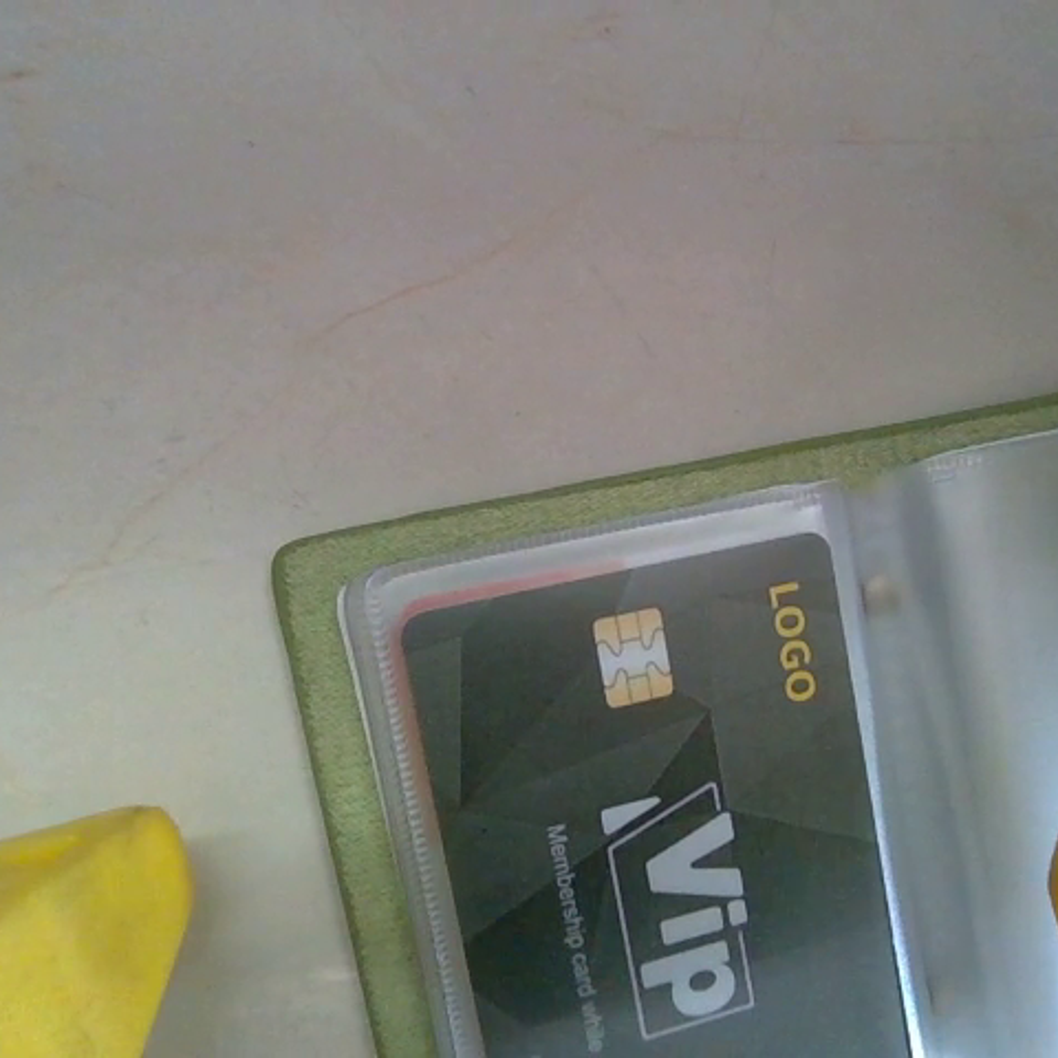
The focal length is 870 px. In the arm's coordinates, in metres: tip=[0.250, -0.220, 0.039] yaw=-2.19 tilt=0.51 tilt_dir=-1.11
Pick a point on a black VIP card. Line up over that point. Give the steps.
Black VIP card: at (642, 739)
Going straight down, the gripper lands at: (594, 818)
Offset right in the picture ≈ 0.007 m
Offset up in the picture ≈ 0.010 m
Picture right, in the arm's axes = (cos(yaw), sin(yaw)) = (cos(-2.19), sin(-2.19)) = (-0.580, -0.814)
Picture up, in the arm's axes = (-sin(yaw), cos(yaw)) = (0.814, -0.580)
Move = offset right · picture right + offset up · picture up = 0.007 · (-0.580, -0.814) + 0.010 · (0.814, -0.580) = (0.004, -0.011) m
Goal = tip + move = (0.250, -0.220) + (0.004, -0.011) = (0.254, -0.231) m
Distance to move = √(0.004² + (-0.011)²) = 0.012 m
Lined up before the move (within 0.02 m)? 0.012 < 0.02, so yes
